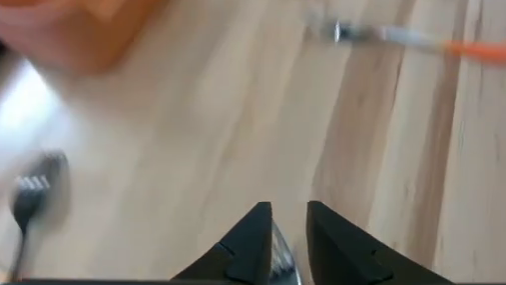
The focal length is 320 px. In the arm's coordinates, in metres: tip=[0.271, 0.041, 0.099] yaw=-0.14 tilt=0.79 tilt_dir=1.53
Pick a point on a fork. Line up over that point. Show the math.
Fork: at (284, 281)
Spot straight below the gripper: (297, 262)
Error right in the image ≈ -0.009 m
Error up in the image ≈ -0.011 m
Image right, in the arm's axes = (cos(yaw), sin(yaw)) = (cos(-0.14), sin(-0.14)) = (0.990, -0.140)
Image up, in the arm's axes = (-sin(yaw), cos(yaw)) = (0.140, 0.990)
Move = error right · image right + error up · image up = -0.009 · (0.990, -0.140) + (-0.011) · (0.140, 0.990) = (-0.010, -0.010) m
New position = tip + move = (0.271, 0.041) + (-0.010, -0.010) = (0.261, 0.031) m
Distance to move = √((-0.010)² + (-0.010)²) = 0.014 m
Lined up already (within 0.02 m)? 0.014 < 0.02, so yes
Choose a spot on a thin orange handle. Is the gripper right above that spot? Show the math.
Thin orange handle: at (495, 53)
Spot straight below the gripper: (297, 262)
Error right in the image ≈ 0.167 m
Error up in the image ≈ 0.160 m
Image right, in the arm's axes = (cos(yaw), sin(yaw)) = (cos(-0.14), sin(-0.14)) = (0.990, -0.140)
Image up, in the arm's axes = (-sin(yaw), cos(yaw)) = (0.140, 0.990)
Move = error right · image right + error up · image up = 0.167 · (0.990, -0.140) + 0.160 · (0.140, 0.990) = (0.188, 0.135) m
New position = tip + move = (0.271, 0.041) + (0.188, 0.135) = (0.459, 0.176) m
Distance to move = √(0.188² + 0.135²) = 0.231 m
Lined up (within 0.02 m)? 0.231 ≥ 0.02, so no
